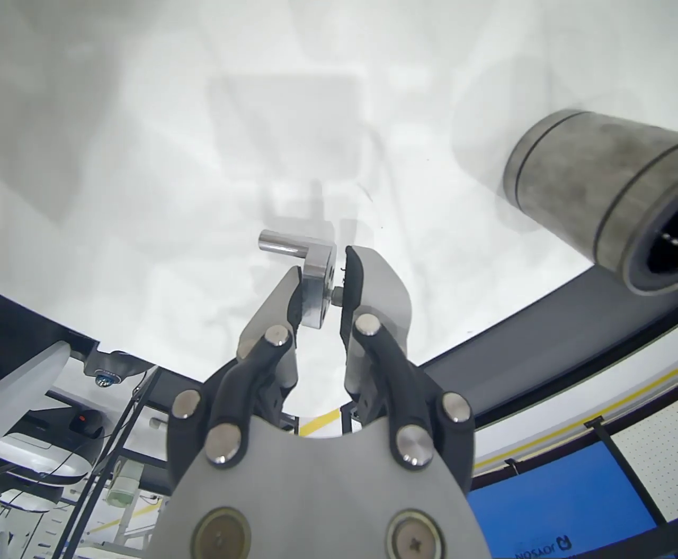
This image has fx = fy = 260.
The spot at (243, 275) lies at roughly 159 millimeters from the camera.
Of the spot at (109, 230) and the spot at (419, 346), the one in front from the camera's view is the spot at (109, 230).
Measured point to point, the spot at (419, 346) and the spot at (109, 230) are 225 millimeters apart.
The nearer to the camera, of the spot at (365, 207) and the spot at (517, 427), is the spot at (365, 207).
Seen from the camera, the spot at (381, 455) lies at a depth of 56 millimeters.
